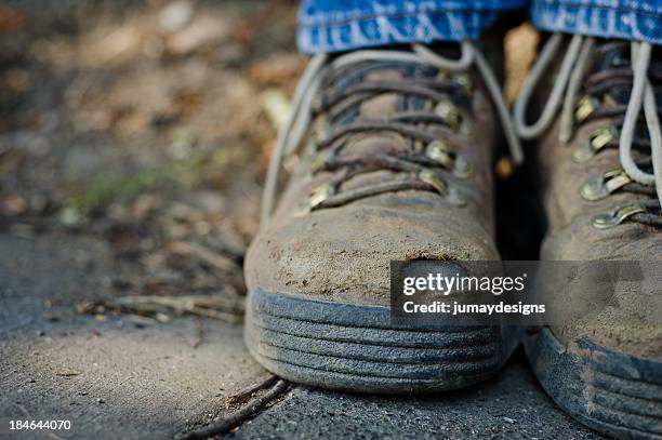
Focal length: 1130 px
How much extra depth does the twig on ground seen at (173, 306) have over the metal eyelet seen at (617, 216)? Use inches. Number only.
3.1
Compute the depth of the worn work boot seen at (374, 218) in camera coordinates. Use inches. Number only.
18.8
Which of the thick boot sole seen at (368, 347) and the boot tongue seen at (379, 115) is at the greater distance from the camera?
boot tongue
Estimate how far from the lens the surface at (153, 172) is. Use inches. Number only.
27.8
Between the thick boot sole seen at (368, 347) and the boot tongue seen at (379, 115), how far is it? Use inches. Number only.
5.2
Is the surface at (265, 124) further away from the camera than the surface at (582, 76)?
yes
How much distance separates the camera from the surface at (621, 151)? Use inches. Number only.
19.7
